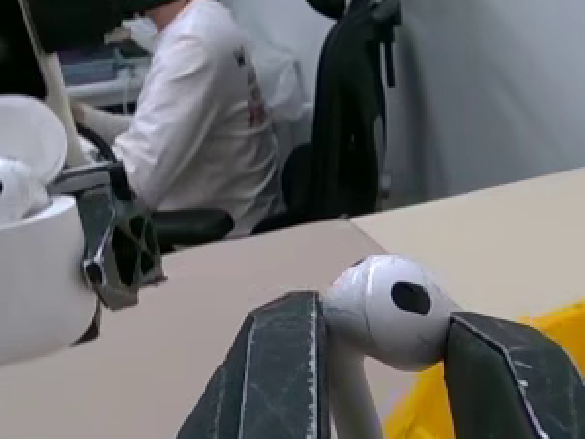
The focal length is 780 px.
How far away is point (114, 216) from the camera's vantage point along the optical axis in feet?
0.638

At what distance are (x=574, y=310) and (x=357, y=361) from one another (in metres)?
0.380

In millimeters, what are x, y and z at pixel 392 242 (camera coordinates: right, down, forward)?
(96, 22, 742)

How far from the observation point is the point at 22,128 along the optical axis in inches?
7.63

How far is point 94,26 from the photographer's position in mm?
238

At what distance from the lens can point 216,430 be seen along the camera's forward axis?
6.6cm

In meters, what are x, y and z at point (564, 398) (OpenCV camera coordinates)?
(0.025, 0.017, 0.069)

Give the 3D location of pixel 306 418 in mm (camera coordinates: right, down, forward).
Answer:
(1, 17, 66)

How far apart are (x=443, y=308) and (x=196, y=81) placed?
1232 mm

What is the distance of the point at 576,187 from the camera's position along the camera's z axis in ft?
2.728

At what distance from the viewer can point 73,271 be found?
0.178 metres

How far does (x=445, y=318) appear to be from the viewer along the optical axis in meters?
0.095

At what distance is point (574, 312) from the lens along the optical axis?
0.444 m

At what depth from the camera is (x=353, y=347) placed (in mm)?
99

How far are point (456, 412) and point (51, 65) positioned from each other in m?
0.176
